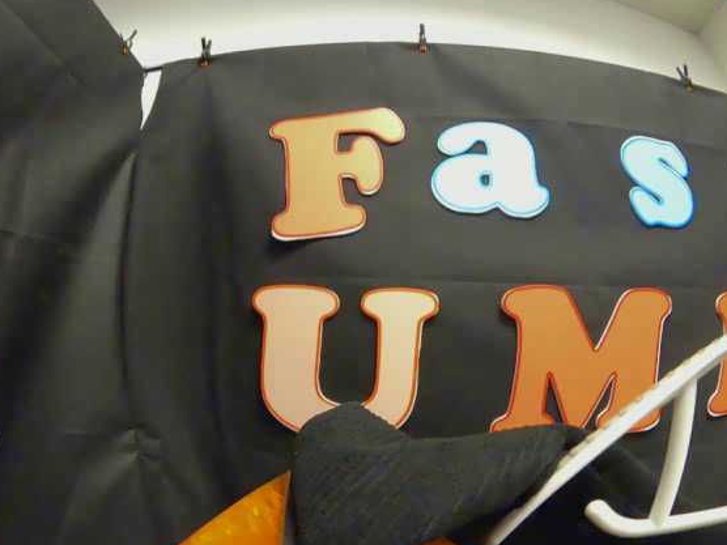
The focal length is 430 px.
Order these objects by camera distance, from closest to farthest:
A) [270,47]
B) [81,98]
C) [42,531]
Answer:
1. [42,531]
2. [81,98]
3. [270,47]

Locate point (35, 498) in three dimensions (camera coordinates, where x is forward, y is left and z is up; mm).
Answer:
(439, 537, -440)

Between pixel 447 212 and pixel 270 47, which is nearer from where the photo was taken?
pixel 447 212

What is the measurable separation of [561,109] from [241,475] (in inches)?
43.67

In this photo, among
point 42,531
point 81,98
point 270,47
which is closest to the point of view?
point 42,531

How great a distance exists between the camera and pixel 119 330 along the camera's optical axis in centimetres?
72.8

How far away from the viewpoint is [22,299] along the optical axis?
0.504 m

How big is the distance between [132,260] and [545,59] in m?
1.148

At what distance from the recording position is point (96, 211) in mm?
709

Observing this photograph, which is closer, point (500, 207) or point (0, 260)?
point (0, 260)

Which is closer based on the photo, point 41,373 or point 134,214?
point 41,373

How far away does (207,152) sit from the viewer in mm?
855

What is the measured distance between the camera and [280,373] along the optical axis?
703 millimetres

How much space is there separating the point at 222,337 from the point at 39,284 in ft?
1.205

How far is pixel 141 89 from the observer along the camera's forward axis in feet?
2.928

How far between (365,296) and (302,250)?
0.152 meters

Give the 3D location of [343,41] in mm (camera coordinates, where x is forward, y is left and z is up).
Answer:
(1052, 39, 769)

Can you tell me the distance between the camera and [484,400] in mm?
616

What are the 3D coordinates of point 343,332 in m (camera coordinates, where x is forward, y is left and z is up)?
(0.690, 0.033, -0.114)

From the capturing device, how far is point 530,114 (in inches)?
31.67

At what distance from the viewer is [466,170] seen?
2.471 feet

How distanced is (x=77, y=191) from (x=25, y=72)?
0.987ft

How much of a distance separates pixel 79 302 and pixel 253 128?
54.6 centimetres
